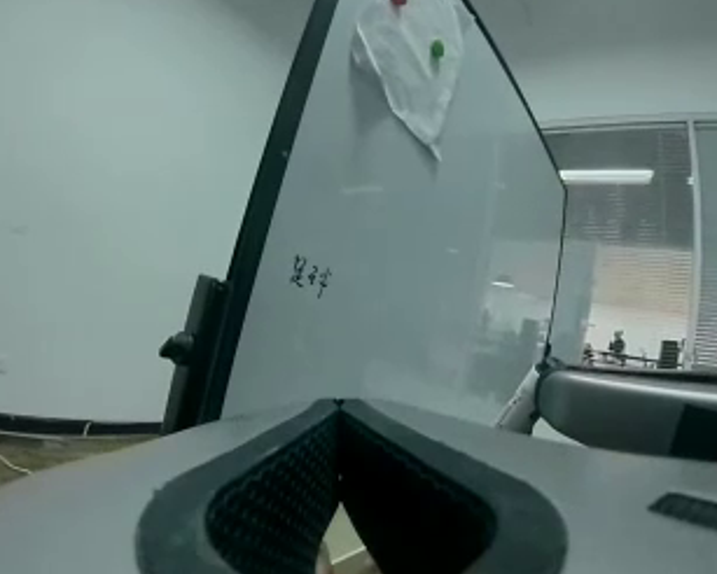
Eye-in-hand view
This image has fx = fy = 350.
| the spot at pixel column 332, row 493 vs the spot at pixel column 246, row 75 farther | The spot at pixel column 246, row 75 |
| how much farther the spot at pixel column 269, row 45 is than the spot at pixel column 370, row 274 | 1.6 meters |
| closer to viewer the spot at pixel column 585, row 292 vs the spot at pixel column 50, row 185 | The spot at pixel column 50, row 185 |
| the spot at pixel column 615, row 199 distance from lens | 1.6 meters |
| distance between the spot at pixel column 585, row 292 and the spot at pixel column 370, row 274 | 1.8 meters |
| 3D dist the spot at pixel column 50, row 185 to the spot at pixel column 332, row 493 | 2.0 meters |
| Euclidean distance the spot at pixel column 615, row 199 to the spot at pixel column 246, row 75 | 2.3 meters |
